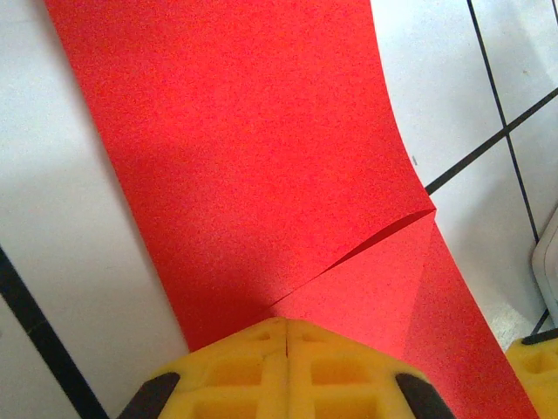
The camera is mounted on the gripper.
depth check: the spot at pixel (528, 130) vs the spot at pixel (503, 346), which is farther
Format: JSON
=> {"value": "spot at pixel (528, 130)"}
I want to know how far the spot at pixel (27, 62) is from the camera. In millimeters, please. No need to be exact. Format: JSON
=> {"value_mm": 68}
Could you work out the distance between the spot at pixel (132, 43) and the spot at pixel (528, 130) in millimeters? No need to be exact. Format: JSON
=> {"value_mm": 199}
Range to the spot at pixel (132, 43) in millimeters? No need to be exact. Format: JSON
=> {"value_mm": 79}
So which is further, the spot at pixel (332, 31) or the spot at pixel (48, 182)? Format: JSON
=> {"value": "spot at pixel (332, 31)"}
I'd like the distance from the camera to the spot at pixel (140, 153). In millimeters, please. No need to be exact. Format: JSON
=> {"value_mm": 79}
